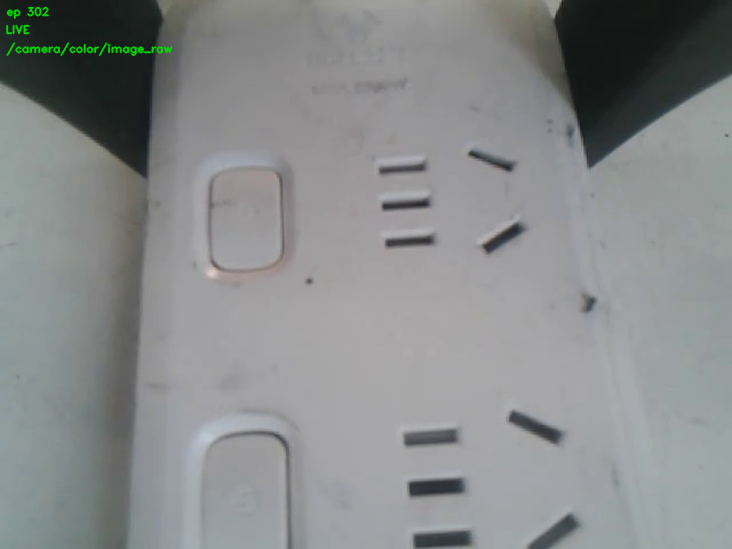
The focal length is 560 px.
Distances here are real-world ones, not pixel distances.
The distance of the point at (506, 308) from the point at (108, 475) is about 3 inches.
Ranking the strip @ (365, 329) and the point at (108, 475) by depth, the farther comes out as the point at (108, 475).
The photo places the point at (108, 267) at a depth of 4 inches.
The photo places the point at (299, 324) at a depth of 3 inches.
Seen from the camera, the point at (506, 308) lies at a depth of 3 inches.
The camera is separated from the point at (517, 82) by 3 inches.
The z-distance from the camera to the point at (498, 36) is 3 inches.
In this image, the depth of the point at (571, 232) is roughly 3 inches.
